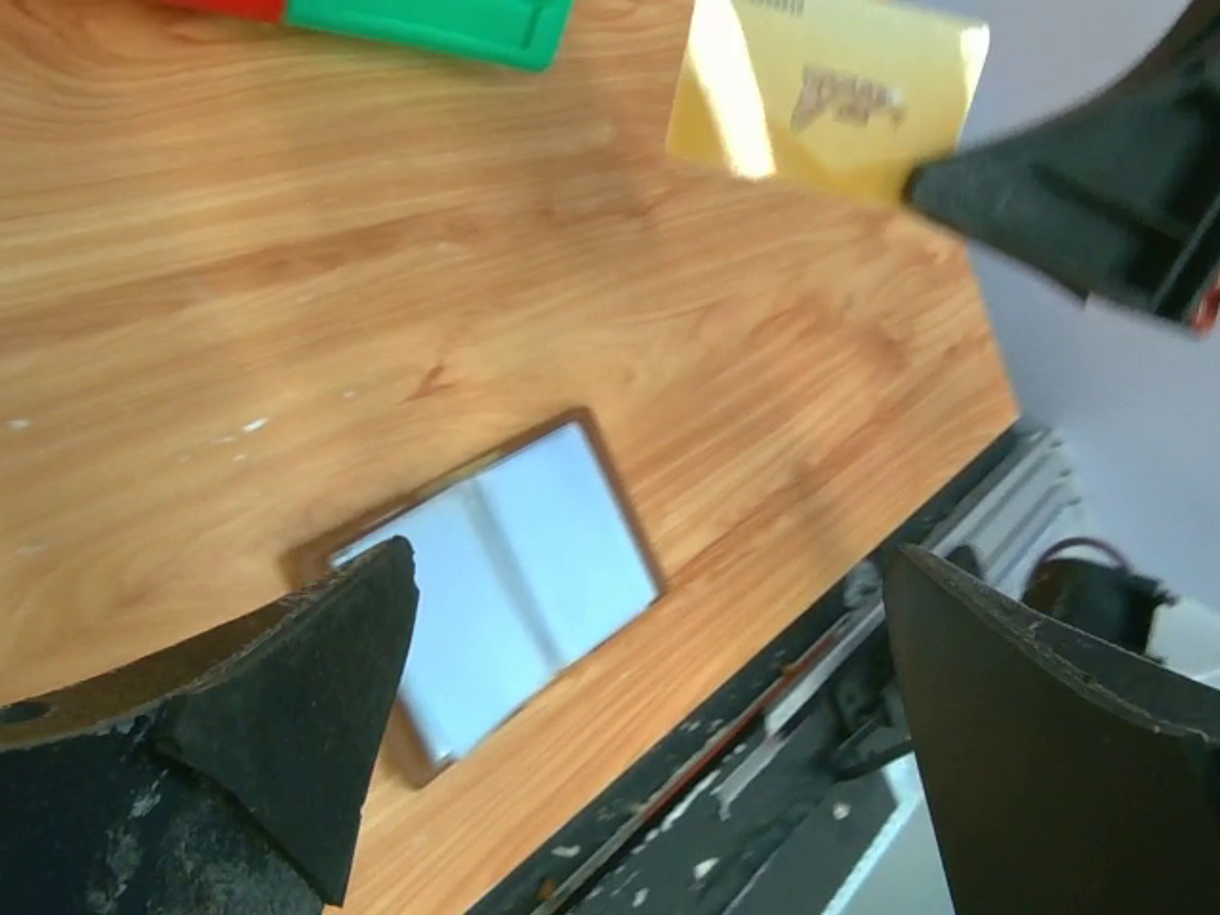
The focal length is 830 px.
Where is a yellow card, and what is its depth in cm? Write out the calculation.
Position in the image: (824, 90)
Opposite edges: (686, 62), (964, 117)
Span in the image = sqrt((964 - 686)^2 + (117 - 62)^2) = 283 px
Actual span ≈ 8.2 cm
Distance from the camera = focal length * actual span / span in the image = 830 * 8.2 / 283 = 24.0 cm
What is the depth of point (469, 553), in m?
0.342
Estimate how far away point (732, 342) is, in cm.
48.3
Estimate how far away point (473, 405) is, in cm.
36.5
